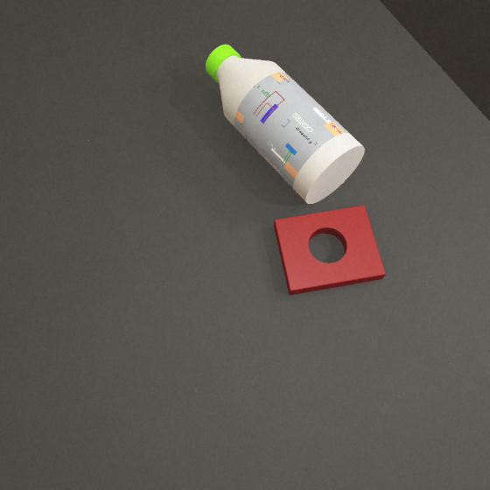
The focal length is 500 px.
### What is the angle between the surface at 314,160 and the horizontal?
33 degrees

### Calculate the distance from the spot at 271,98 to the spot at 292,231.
10.4 cm

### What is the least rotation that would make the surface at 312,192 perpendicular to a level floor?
1 degree

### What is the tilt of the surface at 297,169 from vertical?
29 degrees

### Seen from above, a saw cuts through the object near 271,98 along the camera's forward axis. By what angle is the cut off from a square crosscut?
51 degrees

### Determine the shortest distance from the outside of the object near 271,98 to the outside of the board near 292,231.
0.8 cm

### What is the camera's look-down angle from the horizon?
67 degrees

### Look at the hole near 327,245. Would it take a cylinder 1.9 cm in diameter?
yes

